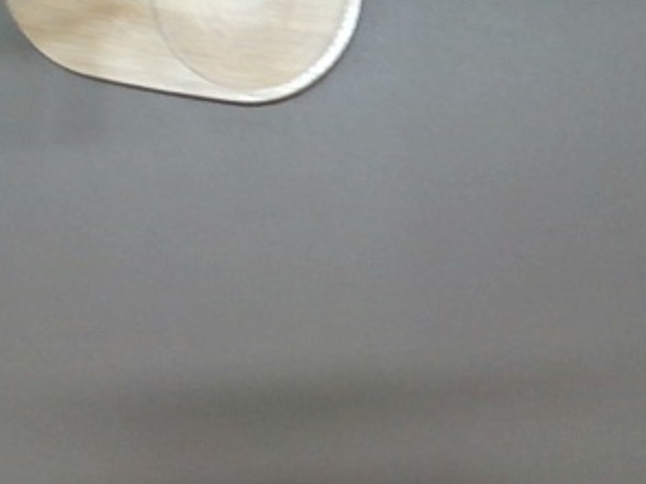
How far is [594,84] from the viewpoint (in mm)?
535

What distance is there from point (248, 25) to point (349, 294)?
175mm

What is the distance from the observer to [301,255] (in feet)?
1.777

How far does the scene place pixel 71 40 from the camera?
532 millimetres

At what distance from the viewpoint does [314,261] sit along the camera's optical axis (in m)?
0.542

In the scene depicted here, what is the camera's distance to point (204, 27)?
53.0 cm

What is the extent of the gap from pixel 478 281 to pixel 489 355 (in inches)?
1.92

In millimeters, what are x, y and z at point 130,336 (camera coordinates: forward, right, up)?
(545, -125, -62)

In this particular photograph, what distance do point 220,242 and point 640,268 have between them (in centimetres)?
26.6

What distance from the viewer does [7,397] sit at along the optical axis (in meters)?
0.548

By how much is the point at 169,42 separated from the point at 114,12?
38 mm

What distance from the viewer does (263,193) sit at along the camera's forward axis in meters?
0.540

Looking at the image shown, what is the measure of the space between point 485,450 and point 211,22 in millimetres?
319

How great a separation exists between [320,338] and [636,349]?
0.664 ft

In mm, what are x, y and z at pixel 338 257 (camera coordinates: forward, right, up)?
(541, 10, -11)

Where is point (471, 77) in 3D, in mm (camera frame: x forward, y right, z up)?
(535, 91, 98)

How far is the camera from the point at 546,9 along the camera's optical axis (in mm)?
533

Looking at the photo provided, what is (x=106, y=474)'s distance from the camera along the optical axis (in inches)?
21.65
